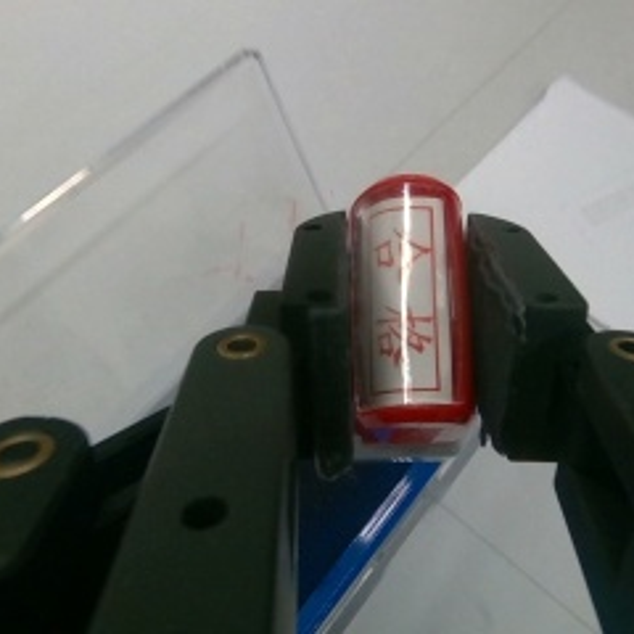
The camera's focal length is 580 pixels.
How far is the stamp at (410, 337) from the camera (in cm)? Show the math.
Real size ≈ 5.3 cm
Edges: (405, 175), (415, 457)
Apparent size = √((415 - 405)² + (457 - 175)²) = 282 px
Distance = focal length × real size / apparent size = 580 × 5.3 / 282 = 10.9 cm
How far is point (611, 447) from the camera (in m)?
0.07
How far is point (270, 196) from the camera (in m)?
0.26
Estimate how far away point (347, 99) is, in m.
0.29
